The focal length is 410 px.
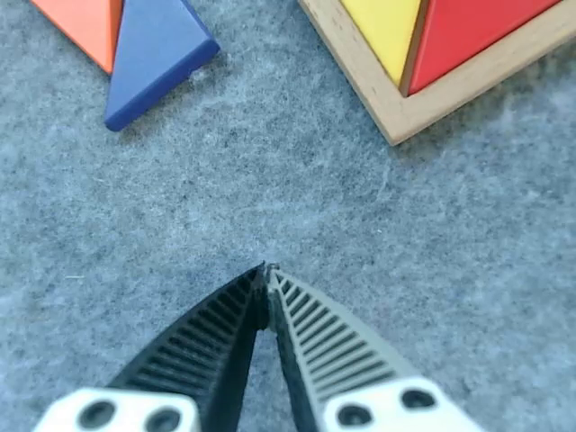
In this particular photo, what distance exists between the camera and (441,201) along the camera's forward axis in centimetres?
12.5

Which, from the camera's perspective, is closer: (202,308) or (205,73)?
(202,308)

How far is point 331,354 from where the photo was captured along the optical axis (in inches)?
3.45

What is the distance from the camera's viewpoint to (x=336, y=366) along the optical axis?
0.084 metres

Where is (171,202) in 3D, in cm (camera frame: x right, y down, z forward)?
(-4.0, -0.4, 14.0)

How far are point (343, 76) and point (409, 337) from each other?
0.085m

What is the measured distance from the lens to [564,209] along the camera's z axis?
0.391 feet

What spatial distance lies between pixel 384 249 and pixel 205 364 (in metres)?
0.066

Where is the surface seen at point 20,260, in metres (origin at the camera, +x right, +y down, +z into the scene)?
(-0.097, 0.017, 0.148)

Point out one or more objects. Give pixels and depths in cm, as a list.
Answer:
- loose blue triangle (157, 58): 13.4 cm

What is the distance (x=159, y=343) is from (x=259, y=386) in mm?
51

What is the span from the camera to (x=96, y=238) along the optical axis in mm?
144

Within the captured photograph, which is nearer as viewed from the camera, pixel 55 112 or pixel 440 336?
pixel 440 336

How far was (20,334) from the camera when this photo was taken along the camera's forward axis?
0.147 metres

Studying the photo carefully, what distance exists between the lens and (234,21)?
139 millimetres

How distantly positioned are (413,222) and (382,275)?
0.019 metres

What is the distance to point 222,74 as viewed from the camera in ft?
0.456
